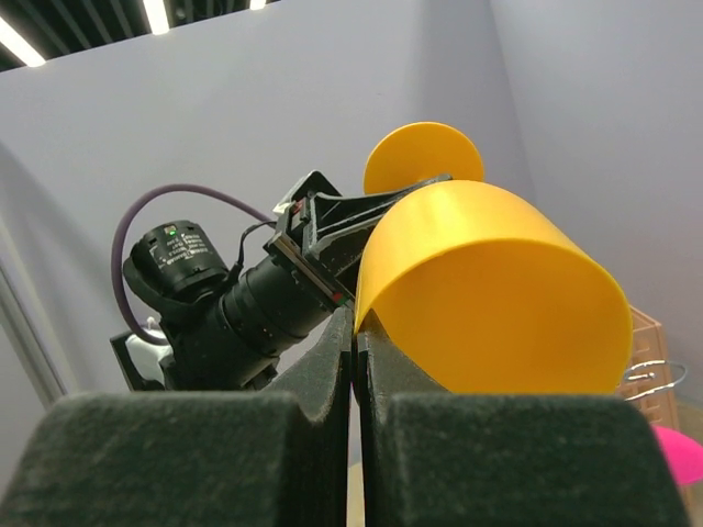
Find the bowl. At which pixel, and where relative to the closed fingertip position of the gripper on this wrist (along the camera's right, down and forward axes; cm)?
(494, 296), offset (5.7, -0.4, 2.8)

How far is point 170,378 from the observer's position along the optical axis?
31.1 cm

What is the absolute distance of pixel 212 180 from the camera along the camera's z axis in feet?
2.72

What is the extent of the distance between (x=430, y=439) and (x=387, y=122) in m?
0.91

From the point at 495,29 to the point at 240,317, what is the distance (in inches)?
35.35

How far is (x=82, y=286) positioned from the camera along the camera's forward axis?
2.647 ft

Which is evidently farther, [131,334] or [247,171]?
[247,171]

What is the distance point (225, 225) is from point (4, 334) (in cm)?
42.7

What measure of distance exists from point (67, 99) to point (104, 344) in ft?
1.50

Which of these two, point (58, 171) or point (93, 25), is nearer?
point (58, 171)

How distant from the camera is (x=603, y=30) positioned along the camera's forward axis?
67.8cm

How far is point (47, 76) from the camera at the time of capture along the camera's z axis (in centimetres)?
75.0

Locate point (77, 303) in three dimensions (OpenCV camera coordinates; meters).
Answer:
(-0.533, 0.065, 0.809)

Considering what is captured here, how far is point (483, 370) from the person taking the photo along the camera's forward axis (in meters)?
0.17

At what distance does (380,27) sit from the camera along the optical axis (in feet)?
2.79

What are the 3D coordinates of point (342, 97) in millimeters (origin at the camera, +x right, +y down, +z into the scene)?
(-33, -343, 857)

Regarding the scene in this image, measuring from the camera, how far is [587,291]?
0.15 m

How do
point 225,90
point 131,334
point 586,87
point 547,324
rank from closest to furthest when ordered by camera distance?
point 547,324 < point 131,334 < point 586,87 < point 225,90
